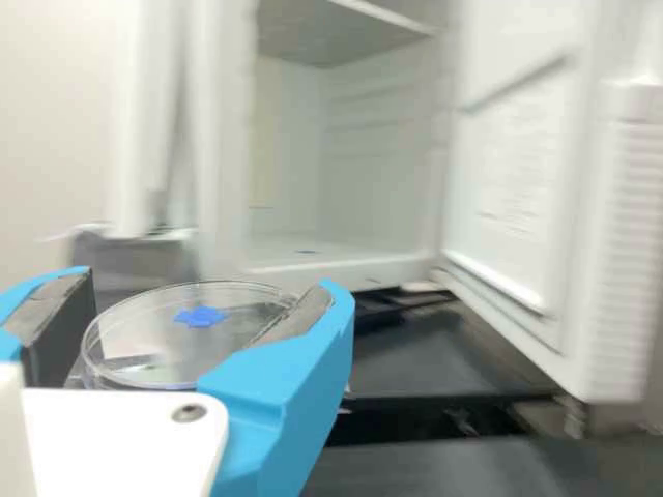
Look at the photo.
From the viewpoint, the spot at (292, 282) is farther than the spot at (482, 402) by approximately 4 in.
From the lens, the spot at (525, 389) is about 14 in away.
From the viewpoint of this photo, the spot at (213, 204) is 16 in away.
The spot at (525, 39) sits 15 in from the camera.
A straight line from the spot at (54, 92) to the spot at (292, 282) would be 37 in long.
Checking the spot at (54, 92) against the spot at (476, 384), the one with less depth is the spot at (476, 384).
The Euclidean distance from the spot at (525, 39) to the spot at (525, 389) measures 11 in.
